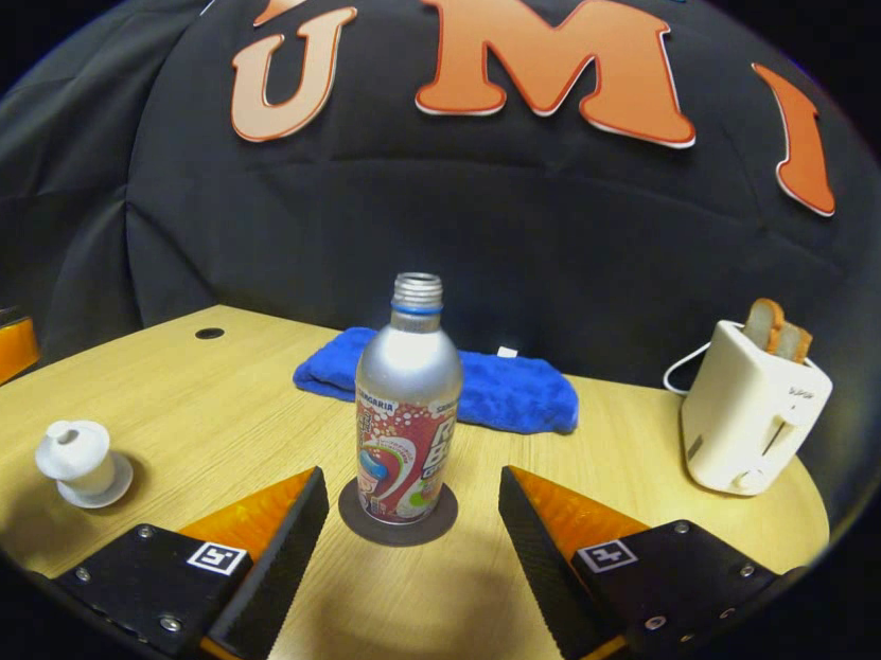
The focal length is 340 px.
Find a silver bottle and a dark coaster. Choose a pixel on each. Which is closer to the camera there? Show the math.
Silver bottle: pixel (408, 376), depth ≈ 15.2 cm
Dark coaster: pixel (399, 535), depth ≈ 19.6 cm
Comparison: 15.2 < 19.6
Closer: silver bottle
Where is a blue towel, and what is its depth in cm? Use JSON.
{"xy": [516, 399], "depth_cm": 35.0}
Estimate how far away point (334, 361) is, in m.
0.360
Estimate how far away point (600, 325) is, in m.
0.405
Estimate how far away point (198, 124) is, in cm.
47.9
